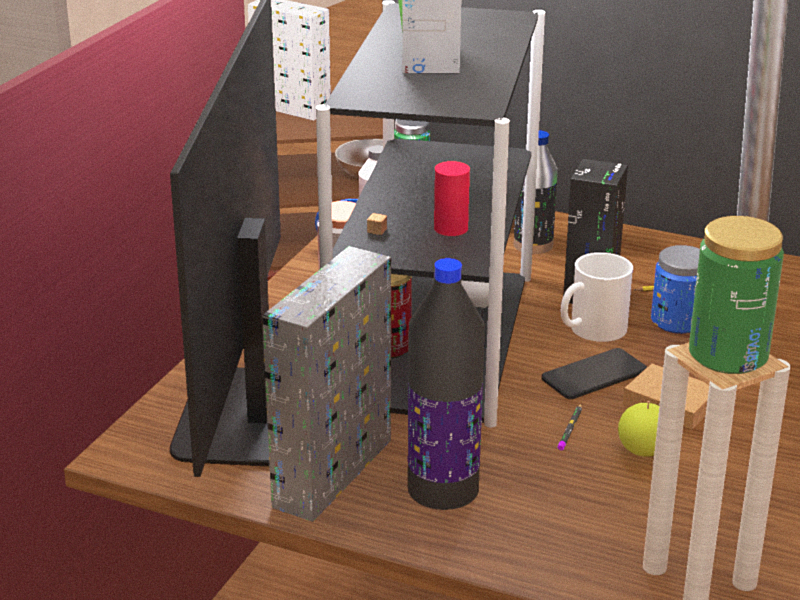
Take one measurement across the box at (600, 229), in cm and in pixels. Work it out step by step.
Actual size: about 8.1 cm
Endpoints: (568, 226), (621, 231)
Size in pixels = sqrt((621 - 568)^2 + (231 - 226)^2) = 53 px
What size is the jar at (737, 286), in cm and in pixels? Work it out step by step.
Actual size: about 15.9 cm
Endpoints: (726, 373), (746, 217)
Size in pixels = sqrt((746 - 726)^2 + (373 - 217)^2) = 157 px
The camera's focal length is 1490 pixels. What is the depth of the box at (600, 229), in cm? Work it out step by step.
Distance = focal length * actual size / size in pixels = 1490 * 8.1 / 53 = 227.7 cm
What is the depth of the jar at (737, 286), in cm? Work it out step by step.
Distance = focal length * actual size / size in pixels = 1490 * 15.9 / 157 = 150.9 cm
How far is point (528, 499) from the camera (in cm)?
182.2
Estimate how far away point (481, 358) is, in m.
1.731
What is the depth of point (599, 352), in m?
2.126
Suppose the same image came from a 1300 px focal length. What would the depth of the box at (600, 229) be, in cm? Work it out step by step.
Distance = focal length * actual size / size in pixels = 1300 * 8.1 / 53 = 198.7 cm
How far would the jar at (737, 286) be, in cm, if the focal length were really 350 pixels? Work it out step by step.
Distance = focal length * actual size / size in pixels = 350 * 15.9 / 157 = 35.4 cm
